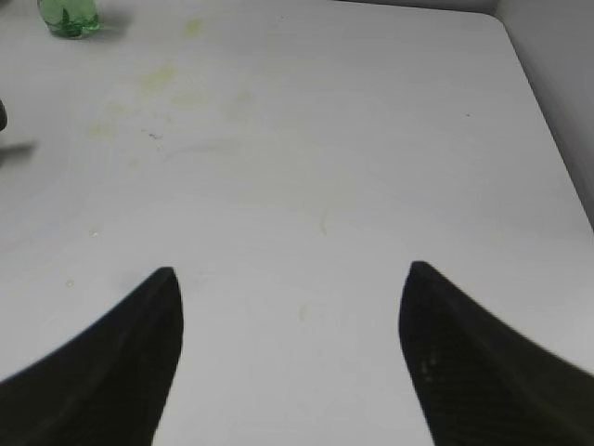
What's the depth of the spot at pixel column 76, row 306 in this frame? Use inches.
13.1in
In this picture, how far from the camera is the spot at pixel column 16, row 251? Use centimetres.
35.5cm
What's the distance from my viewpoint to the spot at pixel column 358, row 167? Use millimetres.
436mm
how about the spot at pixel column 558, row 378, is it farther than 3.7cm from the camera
yes
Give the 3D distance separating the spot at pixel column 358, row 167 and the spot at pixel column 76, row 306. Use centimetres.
26.5cm
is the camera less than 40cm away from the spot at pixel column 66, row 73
no
